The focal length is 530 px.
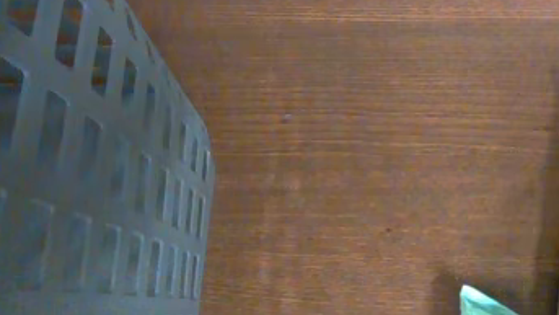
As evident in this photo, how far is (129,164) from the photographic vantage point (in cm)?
24.7

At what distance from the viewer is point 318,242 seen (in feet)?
1.20

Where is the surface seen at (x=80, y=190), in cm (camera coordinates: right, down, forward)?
(-7.0, 1.2, 20.4)

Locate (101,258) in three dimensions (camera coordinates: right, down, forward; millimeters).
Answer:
(-69, 40, 219)

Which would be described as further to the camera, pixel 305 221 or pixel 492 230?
pixel 305 221

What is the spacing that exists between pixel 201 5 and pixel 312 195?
181 mm

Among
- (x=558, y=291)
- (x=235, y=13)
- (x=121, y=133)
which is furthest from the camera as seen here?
(x=235, y=13)

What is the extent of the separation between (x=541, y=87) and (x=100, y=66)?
292 millimetres

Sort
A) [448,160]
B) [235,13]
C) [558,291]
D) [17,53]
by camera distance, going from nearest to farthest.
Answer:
[17,53] → [558,291] → [448,160] → [235,13]

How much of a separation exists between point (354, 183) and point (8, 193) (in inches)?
9.69

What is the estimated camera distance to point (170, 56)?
437 mm

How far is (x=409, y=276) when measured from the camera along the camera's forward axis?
34.4 centimetres

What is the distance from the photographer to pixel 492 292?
328mm

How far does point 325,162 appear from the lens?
0.38 m

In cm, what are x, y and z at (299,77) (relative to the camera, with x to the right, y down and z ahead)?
(1.6, -5.9, 40.7)

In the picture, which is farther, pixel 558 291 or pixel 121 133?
pixel 558 291

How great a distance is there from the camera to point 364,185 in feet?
1.22

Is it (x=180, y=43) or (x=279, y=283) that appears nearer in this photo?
(x=279, y=283)

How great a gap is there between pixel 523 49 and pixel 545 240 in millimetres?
141

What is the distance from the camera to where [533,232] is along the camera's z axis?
33.3 cm

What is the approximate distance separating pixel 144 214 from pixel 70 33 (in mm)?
94

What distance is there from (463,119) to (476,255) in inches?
3.84

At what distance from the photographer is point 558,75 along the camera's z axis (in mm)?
361
